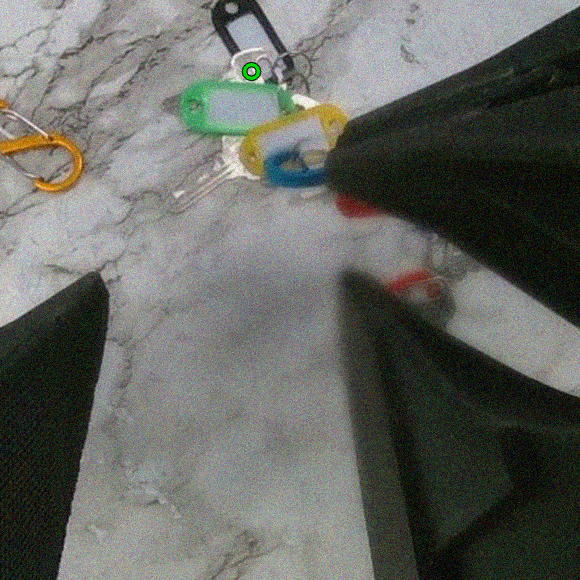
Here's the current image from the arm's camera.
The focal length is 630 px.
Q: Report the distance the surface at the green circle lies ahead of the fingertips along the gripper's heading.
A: 14 centimetres
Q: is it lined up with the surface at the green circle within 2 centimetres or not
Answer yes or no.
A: no
